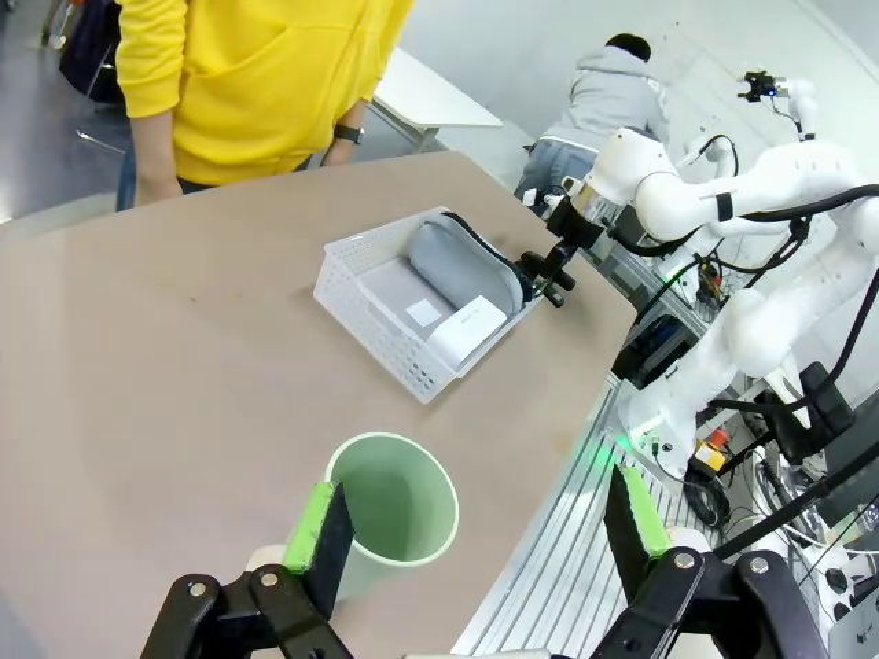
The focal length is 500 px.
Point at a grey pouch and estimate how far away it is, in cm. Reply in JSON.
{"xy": [449, 254], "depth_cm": 70.3}
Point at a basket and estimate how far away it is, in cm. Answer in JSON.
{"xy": [352, 288], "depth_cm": 54.9}
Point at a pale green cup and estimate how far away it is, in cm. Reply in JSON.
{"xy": [401, 497], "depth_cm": 34.2}
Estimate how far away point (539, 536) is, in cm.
70.7
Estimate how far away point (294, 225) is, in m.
0.67
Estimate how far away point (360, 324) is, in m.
0.57
